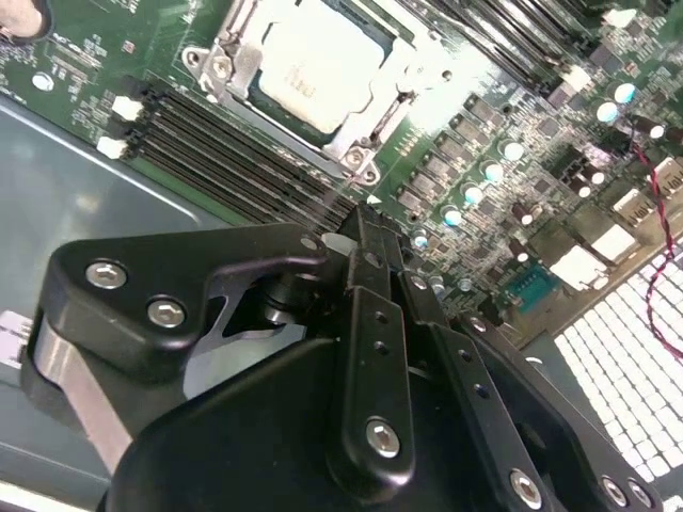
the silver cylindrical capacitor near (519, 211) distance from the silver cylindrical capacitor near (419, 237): 0.050 m.
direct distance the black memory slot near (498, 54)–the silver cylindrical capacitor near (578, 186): 0.072 m.
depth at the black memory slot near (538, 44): 0.172 m.
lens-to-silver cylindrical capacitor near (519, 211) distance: 0.207 m.
